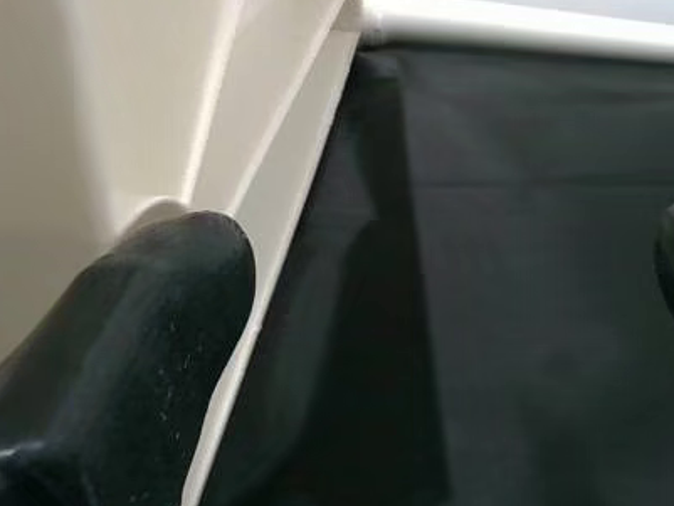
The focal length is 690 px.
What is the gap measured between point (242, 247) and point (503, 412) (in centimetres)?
14.8

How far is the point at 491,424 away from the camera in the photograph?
213 mm

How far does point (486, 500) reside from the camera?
19.0cm

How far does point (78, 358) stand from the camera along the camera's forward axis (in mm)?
64

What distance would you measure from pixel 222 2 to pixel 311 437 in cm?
13.4

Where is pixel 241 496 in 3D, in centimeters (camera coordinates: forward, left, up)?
(19.2, 2.5, -6.5)

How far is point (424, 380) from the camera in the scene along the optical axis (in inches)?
9.19

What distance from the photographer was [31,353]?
64mm

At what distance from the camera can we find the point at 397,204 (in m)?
0.334

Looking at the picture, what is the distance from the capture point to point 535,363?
23.5cm

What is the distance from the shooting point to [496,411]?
0.714 feet

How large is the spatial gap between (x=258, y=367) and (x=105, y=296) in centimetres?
17.4

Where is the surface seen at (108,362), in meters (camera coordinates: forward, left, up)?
(0.065, 0.020, -0.010)

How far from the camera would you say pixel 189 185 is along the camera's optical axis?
0.329 ft

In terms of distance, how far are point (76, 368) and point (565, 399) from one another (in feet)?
0.618

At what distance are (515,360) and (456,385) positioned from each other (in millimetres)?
25

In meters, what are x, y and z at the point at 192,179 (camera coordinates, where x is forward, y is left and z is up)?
(0.102, 0.021, 0.011)
